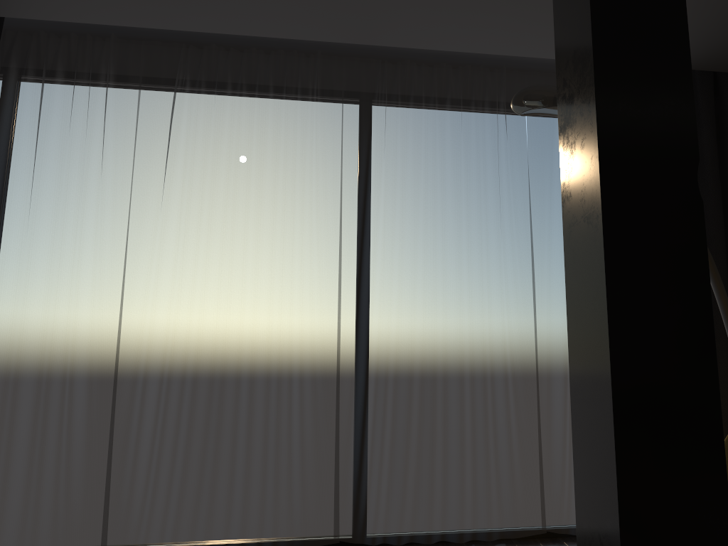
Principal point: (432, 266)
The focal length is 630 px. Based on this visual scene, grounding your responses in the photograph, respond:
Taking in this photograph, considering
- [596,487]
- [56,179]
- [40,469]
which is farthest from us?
[56,179]

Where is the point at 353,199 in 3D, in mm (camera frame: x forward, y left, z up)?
(3477, 439, 375)

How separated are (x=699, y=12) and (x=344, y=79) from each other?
1886 millimetres

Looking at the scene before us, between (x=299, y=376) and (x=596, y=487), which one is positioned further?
(x=299, y=376)

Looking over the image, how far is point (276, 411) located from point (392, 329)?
74 cm

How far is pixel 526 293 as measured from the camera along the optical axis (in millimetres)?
3562

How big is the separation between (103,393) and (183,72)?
1761mm

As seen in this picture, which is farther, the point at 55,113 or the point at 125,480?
the point at 55,113

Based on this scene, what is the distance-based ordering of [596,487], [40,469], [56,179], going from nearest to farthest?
[596,487] → [40,469] → [56,179]

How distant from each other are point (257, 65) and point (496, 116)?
1.40 meters

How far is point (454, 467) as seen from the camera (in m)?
3.31

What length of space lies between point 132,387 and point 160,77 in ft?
5.47

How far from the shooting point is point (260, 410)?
321cm

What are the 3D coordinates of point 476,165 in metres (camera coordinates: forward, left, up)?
(3.63, -0.26, 0.59)

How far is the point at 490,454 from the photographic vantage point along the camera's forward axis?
3354 millimetres

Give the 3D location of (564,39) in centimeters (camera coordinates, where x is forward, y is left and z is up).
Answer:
(52, -11, 19)

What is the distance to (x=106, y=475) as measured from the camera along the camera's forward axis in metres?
3.03

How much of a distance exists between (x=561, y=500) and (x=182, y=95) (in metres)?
2.99

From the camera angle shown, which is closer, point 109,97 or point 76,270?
point 76,270

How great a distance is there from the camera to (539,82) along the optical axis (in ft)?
12.5

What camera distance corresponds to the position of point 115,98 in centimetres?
338

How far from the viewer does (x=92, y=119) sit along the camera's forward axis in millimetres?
3283

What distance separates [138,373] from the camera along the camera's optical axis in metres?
3.16
